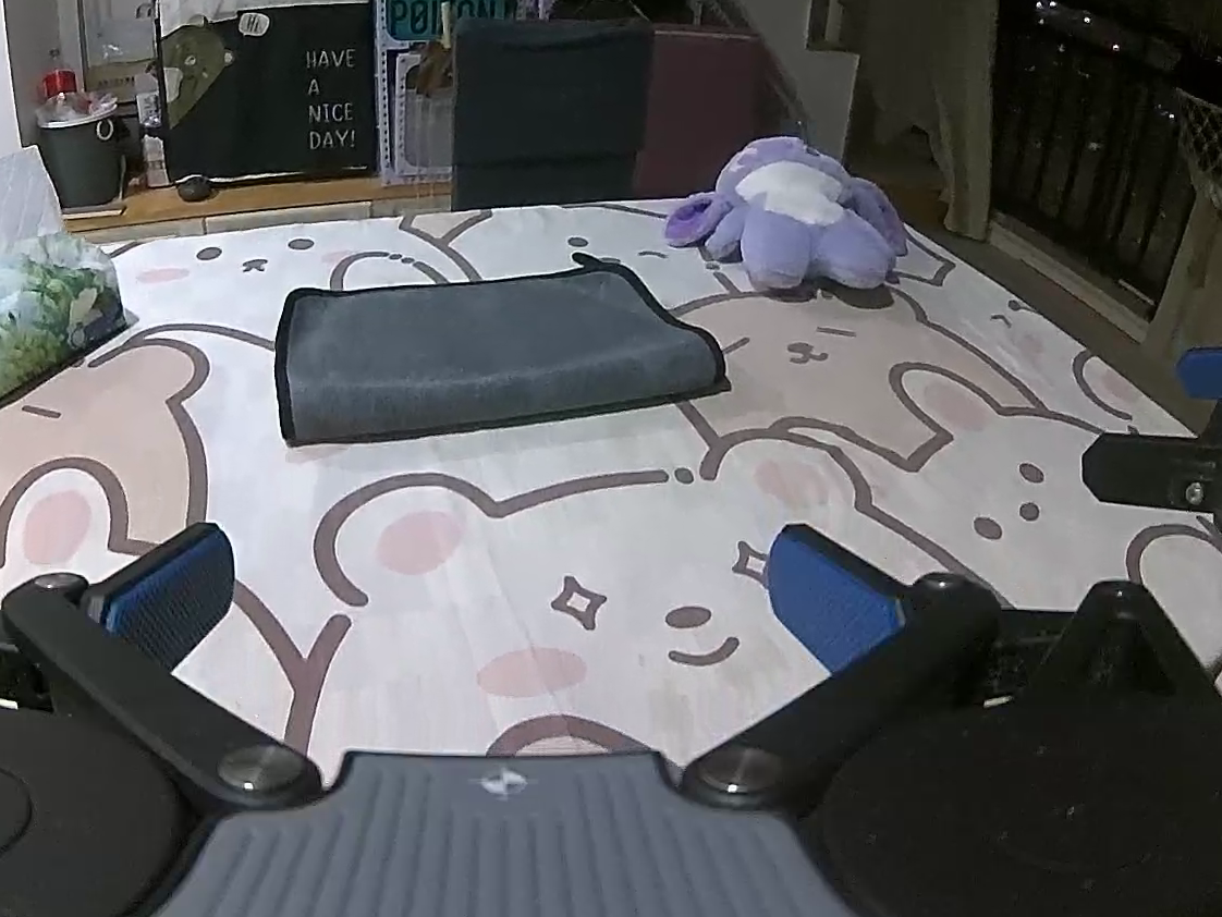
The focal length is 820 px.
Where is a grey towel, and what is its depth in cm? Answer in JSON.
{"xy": [493, 359], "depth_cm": 56.4}
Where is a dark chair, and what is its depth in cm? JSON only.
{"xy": [553, 114], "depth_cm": 143.4}
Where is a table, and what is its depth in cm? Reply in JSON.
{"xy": [886, 408], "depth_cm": 54.9}
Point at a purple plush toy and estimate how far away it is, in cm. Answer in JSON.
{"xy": [793, 212], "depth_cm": 69.8}
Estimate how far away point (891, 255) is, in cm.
69.5
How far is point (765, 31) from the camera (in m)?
2.33
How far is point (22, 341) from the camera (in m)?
0.51
